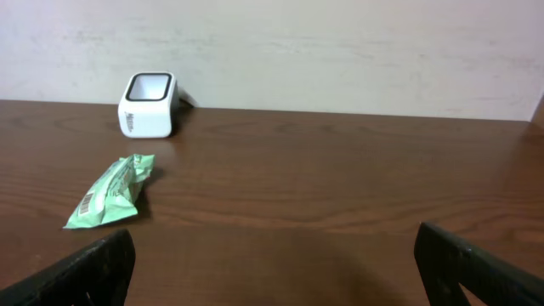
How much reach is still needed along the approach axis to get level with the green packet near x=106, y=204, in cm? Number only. 17.4
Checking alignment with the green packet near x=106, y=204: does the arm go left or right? left
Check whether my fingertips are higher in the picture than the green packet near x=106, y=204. no
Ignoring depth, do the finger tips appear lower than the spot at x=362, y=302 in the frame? no
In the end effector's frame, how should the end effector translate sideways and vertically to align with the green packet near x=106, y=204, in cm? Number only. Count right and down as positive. (-17.8, 10.4)
